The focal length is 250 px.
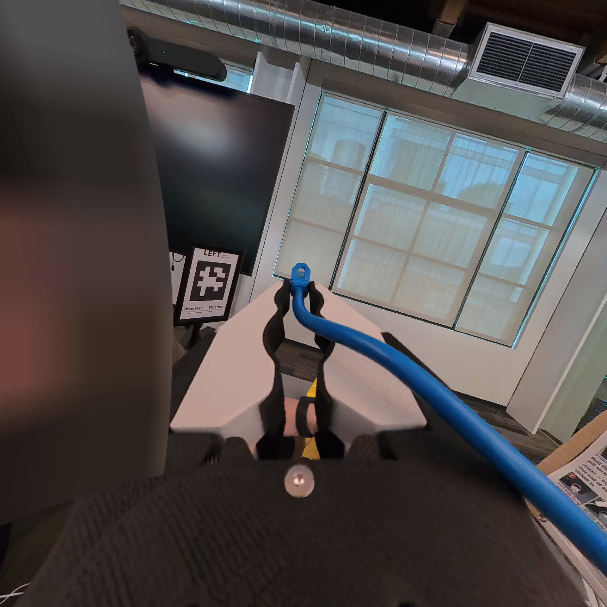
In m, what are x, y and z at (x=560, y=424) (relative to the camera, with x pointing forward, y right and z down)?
(2.747, 2.767, 1.301)

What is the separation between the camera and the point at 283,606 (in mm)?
37

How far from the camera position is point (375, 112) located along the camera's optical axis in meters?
2.719

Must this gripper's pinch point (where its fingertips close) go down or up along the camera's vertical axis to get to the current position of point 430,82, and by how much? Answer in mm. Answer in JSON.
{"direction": "up", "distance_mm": 1740}

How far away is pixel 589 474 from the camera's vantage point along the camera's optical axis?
14.83 inches

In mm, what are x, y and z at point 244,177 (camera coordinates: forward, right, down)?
(1467, -341, -728)

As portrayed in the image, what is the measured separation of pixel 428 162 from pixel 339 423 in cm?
340.2

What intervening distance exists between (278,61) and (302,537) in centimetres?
331.5

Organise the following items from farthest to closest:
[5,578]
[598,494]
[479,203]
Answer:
[479,203] > [598,494] > [5,578]

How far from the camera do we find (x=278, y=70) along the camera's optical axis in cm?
243.6

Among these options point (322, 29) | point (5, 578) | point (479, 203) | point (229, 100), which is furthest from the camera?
point (479, 203)

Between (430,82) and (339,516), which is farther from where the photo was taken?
(430,82)

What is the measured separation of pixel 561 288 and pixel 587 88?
1.863 meters

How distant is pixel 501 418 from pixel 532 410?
305mm

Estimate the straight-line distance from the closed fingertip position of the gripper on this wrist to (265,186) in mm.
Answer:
1487

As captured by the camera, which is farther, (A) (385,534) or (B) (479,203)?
(B) (479,203)

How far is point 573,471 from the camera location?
39.4 centimetres

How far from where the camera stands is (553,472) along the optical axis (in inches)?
16.29

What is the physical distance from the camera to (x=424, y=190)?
282.6 centimetres

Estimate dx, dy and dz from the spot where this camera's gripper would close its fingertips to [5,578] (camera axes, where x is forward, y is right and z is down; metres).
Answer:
(0.128, -0.328, 0.316)

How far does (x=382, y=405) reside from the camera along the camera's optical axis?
0.228ft

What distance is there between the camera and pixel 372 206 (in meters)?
2.902

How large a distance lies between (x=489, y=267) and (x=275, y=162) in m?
2.735

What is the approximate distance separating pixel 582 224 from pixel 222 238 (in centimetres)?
363.4

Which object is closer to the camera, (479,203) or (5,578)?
(5,578)

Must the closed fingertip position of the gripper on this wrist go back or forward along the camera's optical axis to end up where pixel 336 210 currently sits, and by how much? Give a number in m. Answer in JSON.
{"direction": "forward", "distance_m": 2.790}

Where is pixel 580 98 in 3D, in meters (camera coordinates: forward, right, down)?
(1.885, 2.054, -1.515)
